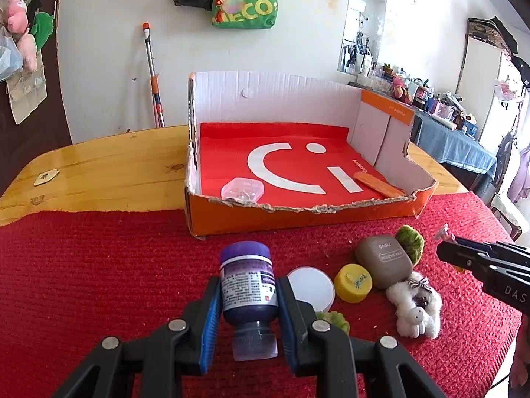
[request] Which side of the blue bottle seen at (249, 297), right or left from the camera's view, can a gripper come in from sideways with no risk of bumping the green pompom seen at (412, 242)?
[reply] Left.
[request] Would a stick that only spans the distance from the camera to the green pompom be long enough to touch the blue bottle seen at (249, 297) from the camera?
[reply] Yes.
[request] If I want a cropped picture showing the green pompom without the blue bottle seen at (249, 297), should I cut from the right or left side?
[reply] Left.
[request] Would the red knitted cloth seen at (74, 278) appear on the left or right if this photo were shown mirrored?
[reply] Right.
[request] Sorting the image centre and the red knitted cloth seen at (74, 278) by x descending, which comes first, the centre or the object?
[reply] The centre.
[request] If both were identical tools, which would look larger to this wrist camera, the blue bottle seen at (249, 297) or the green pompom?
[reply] The blue bottle.
